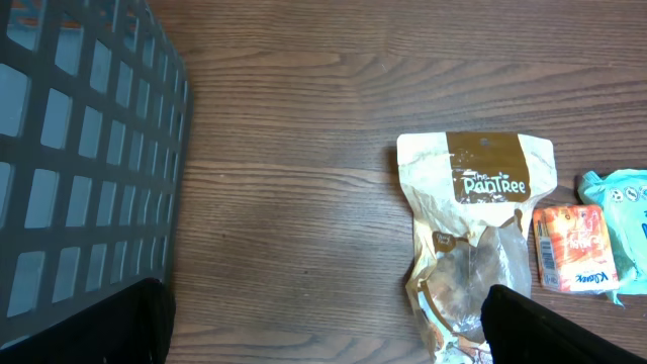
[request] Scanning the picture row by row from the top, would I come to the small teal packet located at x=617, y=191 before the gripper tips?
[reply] yes
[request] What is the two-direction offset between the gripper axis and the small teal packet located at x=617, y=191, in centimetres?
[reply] right 26.7, then down 6.5
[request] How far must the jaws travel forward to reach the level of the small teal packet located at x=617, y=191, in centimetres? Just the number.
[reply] 19.3
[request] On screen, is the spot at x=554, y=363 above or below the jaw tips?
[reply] below
